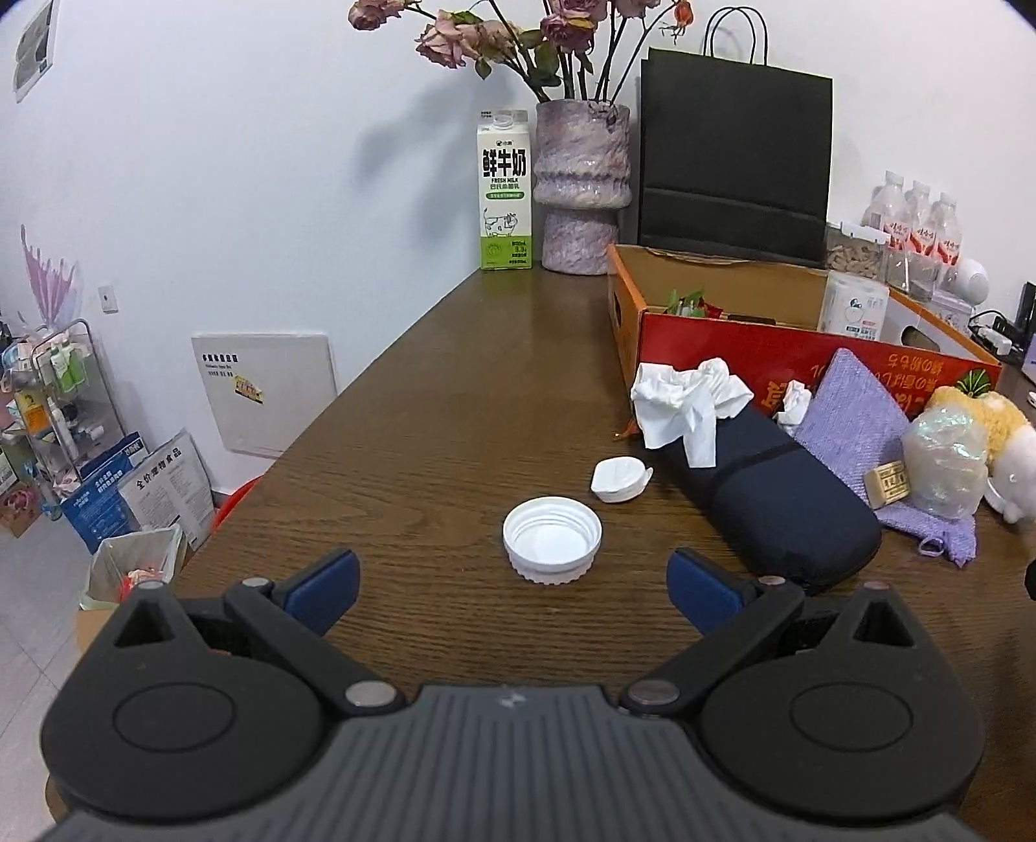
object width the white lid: 4.1 centimetres.
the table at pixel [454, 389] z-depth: 35.2 centimetres.
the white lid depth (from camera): 19.8 centimetres.
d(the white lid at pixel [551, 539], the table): 18.2 centimetres.
